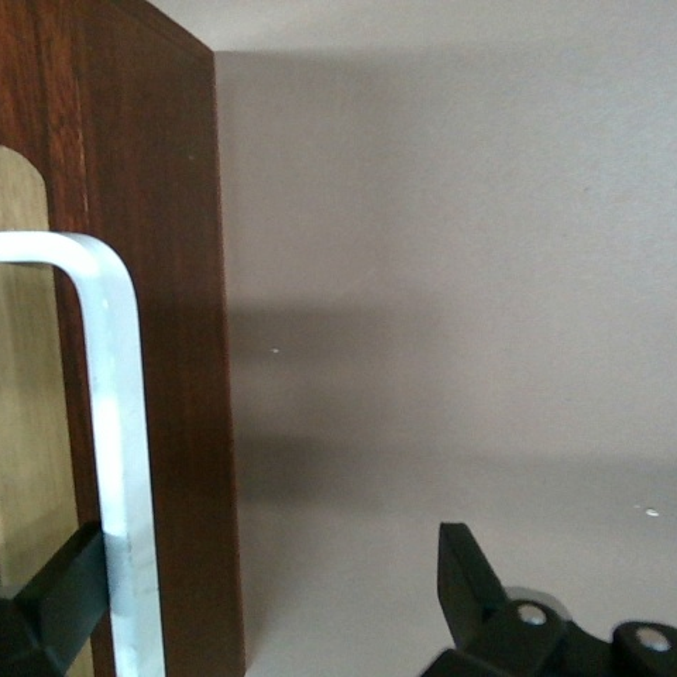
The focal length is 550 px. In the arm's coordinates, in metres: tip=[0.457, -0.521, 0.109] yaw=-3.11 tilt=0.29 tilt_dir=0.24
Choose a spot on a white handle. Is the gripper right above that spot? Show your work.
White handle: pixel (99, 274)
Going straight down, the gripper lands at: (357, 433)
Error right in the image ≈ -0.028 m
Error up in the image ≈ 0.084 m
Image right, in the arm's axes = (cos(yaw), sin(yaw)) = (cos(-3.11), sin(-3.11)) = (-1.000, -0.032)
Image up, in the arm's axes = (-sin(yaw), cos(yaw)) = (0.032, -1.000)
Move = error right × image right + error up × image up = -0.028 × (-1.000, -0.032) + 0.084 × (0.032, -1.000) = (0.031, -0.083) m
New position = tip + move = (0.457, -0.521) + (0.031, -0.083) = (0.488, -0.604) m
Length of the move = √(0.031² + (-0.083)²) = 0.089 m
Lined up (within 0.02 m)? 0.089 ≥ 0.02, so no
